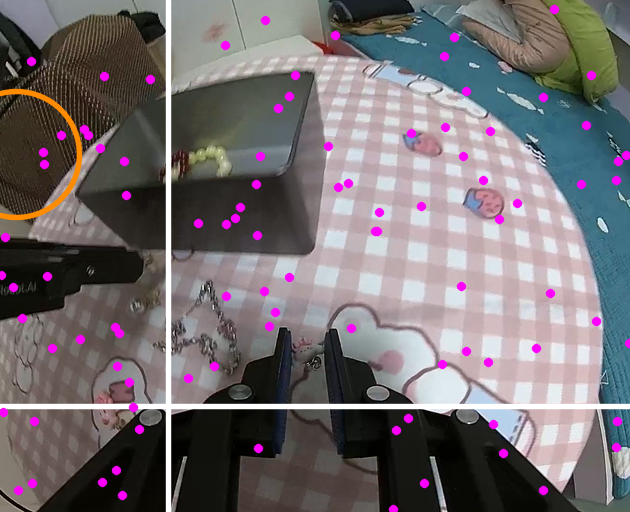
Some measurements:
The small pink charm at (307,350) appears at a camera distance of 14.5 cm.
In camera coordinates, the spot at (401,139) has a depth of 20.8 cm.
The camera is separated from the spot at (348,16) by 84.1 cm.
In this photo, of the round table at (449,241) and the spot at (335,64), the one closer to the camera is the round table at (449,241).
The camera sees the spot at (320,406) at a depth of 13.0 cm.
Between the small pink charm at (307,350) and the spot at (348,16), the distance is 120.7 cm.
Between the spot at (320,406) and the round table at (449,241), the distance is 11.8 cm.
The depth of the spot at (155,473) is 4.7 cm.
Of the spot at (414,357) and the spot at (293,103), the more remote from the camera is the spot at (293,103).
